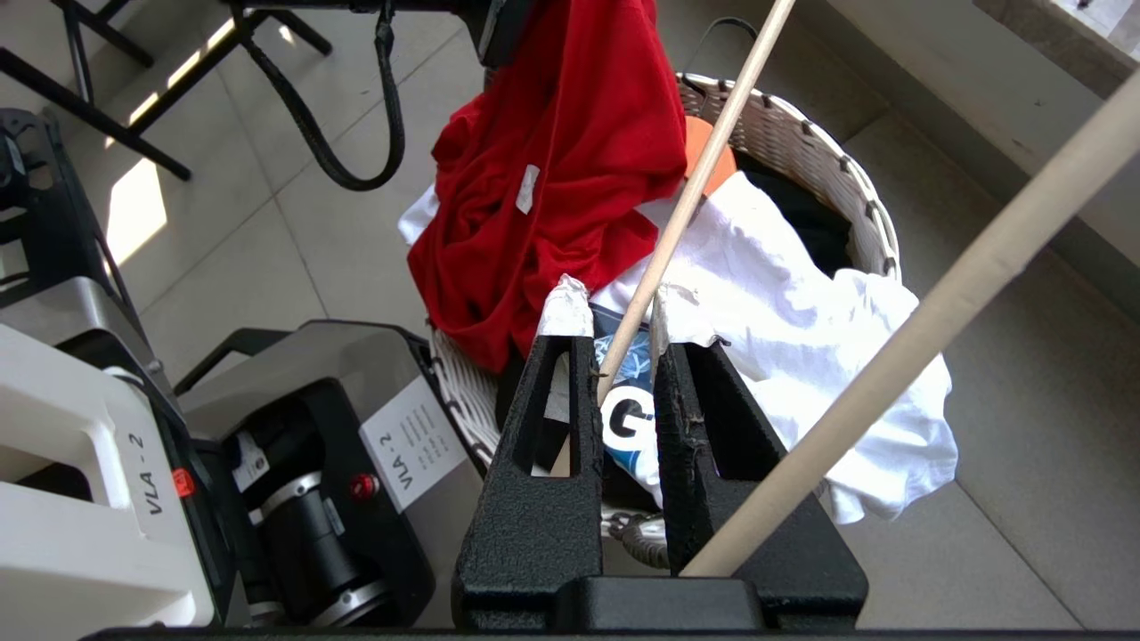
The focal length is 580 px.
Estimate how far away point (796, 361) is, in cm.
35.6
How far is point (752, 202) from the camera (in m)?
0.406
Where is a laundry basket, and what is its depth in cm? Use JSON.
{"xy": [777, 136], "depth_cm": 43.6}
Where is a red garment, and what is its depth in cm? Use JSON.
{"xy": [575, 114], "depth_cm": 36.3}
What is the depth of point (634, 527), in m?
0.382
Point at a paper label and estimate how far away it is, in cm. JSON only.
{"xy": [417, 452], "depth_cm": 56.5}
